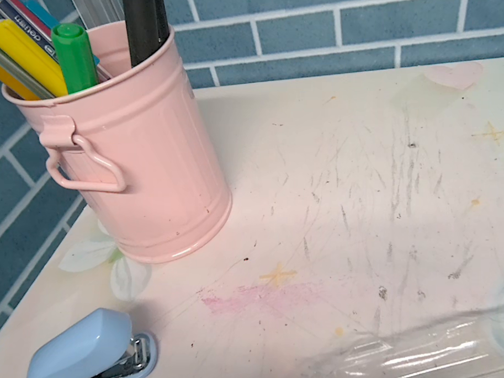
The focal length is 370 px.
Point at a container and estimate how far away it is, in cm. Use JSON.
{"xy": [123, 133], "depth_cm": 19.8}
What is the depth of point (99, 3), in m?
0.379
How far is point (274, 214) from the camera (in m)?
0.270
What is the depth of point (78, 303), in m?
0.246
